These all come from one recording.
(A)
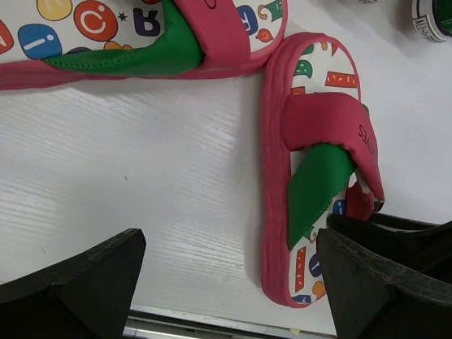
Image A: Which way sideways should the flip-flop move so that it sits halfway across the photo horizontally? left
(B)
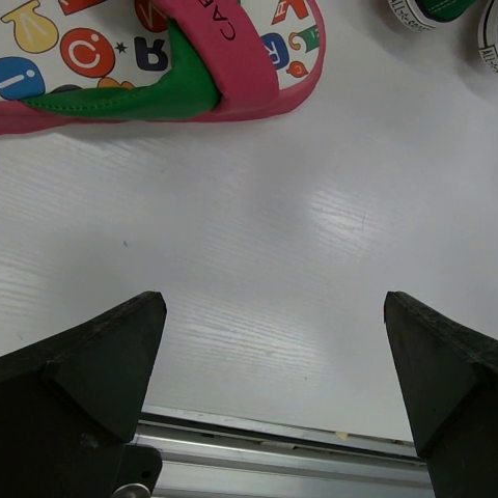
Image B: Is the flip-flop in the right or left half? left
